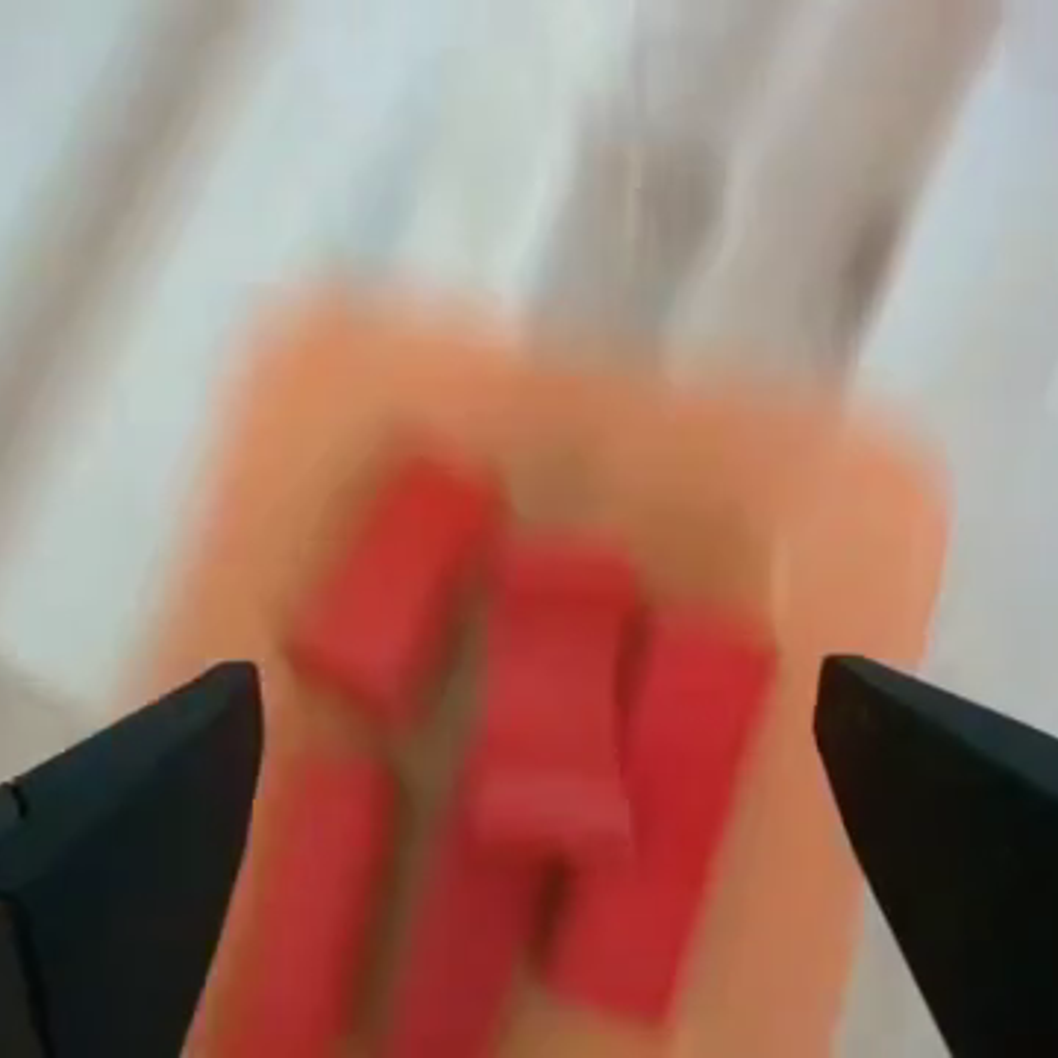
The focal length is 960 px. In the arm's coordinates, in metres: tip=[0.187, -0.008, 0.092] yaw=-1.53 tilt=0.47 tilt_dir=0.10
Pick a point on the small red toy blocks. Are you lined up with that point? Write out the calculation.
Small red toy blocks: pixel (553, 742)
Spot straight below the gripper: (514, 683)
Error right in the image ≈ 0.008 m
Error up in the image ≈ -0.011 m
Image right, in the arm's axes = (cos(yaw), sin(yaw)) = (cos(-1.53), sin(-1.53)) = (0.041, -0.999)
Image up, in the arm's axes = (-sin(yaw), cos(yaw)) = (0.999, 0.041)
Move = error right × image right + error up × image up = 0.008 × (0.041, -0.999) + (-0.011) × (0.999, 0.041) = (-0.011, -0.008) m
New position = tip + move = (0.187, -0.008) + (-0.011, -0.008) = (0.176, -0.016) m
Length of the move = √((-0.011)² + (-0.008)²) = 0.014 m
Lined up (within 0.02 m)? 0.014 < 0.02, so yes
